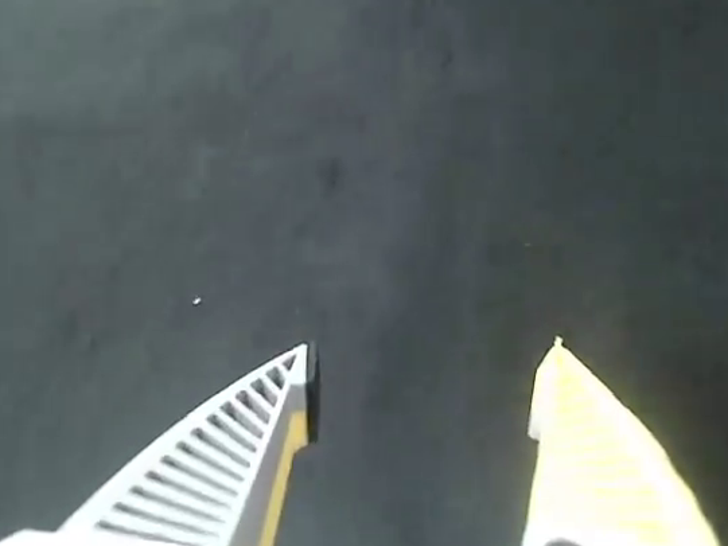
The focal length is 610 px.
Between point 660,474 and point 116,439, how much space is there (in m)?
0.19

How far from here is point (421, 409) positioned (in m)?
0.19

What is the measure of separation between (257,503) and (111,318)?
0.561 feet

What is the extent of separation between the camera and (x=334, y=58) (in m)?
0.25

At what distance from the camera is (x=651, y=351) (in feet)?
0.59

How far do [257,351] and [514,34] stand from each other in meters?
0.15

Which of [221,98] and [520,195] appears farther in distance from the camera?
[221,98]

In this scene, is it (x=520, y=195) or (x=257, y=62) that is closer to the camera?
(x=520, y=195)

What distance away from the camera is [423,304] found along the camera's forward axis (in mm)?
205

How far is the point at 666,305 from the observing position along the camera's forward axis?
18.2 centimetres

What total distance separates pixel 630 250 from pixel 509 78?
0.08 meters

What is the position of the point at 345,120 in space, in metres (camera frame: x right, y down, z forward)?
(-0.007, -0.060, 0.239)

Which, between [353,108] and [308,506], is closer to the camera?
[308,506]

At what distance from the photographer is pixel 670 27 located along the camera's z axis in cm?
21.1

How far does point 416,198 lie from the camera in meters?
0.22

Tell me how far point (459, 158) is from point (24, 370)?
19.2 cm

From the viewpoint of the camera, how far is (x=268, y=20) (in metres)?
0.27

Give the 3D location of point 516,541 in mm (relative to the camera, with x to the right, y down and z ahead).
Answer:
(43, 76, 174)

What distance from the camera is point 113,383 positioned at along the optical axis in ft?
0.76

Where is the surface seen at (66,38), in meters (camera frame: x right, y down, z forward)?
(-0.152, -0.120, 0.308)

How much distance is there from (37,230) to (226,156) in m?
0.10
